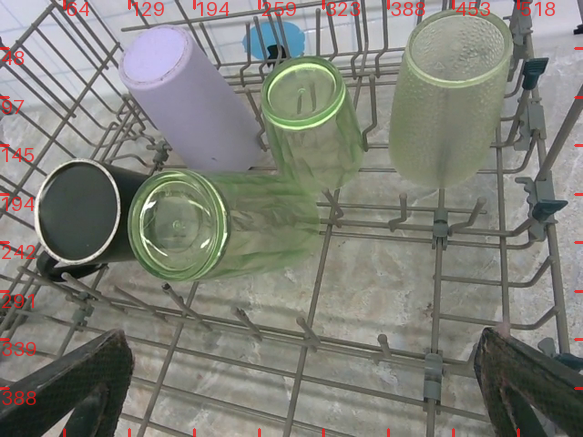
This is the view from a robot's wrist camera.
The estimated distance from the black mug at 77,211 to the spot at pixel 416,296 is 27.3 cm.
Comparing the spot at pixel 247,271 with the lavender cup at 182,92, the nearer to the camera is the spot at pixel 247,271.
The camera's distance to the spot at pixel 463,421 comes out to 24.0 cm.
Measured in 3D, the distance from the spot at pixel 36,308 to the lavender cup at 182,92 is 30.0 cm.
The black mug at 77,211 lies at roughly 26.4 cm from the camera.
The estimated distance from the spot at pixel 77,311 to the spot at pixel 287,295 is 19.4 cm.
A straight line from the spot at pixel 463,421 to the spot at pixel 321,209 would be 20.0 cm long.
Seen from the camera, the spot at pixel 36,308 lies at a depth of 38.2 cm.
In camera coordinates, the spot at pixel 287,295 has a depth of 32.2 cm.
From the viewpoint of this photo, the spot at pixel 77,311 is 32.5 cm away.
